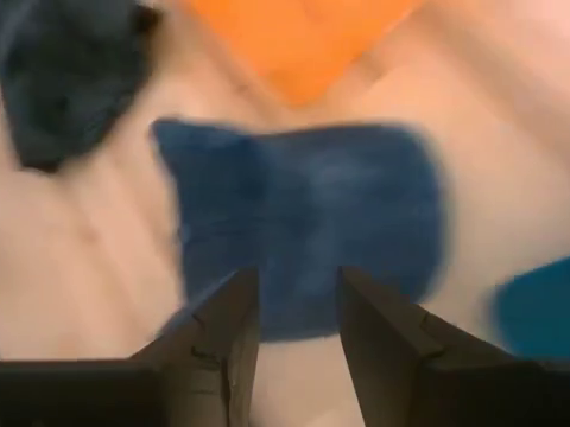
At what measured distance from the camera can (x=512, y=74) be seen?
10.11 inches

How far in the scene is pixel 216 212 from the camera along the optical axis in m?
0.256

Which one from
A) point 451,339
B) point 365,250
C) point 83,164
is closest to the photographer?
point 451,339

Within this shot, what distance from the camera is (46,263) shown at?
1.111 ft

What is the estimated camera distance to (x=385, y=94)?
10.94 inches

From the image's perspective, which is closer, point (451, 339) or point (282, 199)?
point (451, 339)

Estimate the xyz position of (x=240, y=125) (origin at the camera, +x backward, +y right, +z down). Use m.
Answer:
(-0.308, -0.036, -0.071)

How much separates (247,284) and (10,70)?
1.186ft

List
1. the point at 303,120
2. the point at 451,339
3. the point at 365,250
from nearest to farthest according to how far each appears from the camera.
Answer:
1. the point at 451,339
2. the point at 365,250
3. the point at 303,120

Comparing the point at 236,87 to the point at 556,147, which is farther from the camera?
the point at 236,87

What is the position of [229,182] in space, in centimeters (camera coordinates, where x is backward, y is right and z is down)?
(-25.1, -3.7, -2.1)

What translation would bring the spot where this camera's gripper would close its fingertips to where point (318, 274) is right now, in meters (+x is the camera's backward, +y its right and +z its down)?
(-0.131, 0.016, 0.019)

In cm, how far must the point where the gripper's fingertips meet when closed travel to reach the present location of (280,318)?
14.3

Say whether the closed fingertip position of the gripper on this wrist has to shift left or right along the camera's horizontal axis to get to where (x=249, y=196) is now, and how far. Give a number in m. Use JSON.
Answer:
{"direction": "left", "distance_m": 0.028}

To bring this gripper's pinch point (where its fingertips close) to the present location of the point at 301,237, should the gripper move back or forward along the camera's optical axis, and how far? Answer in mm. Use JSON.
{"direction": "forward", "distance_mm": 133}

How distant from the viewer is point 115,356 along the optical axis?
300 mm

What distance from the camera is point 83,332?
313 mm

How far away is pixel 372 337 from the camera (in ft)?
0.263

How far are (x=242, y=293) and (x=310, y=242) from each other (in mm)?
162

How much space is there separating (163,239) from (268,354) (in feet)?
0.407

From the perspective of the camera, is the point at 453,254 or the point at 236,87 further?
the point at 236,87

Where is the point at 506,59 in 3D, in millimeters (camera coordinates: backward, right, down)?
(-259, 145, -101)

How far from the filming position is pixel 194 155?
0.254 m

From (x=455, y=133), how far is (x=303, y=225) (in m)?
0.119

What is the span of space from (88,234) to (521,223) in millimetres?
332

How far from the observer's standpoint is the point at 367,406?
83 mm

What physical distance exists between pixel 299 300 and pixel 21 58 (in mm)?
321
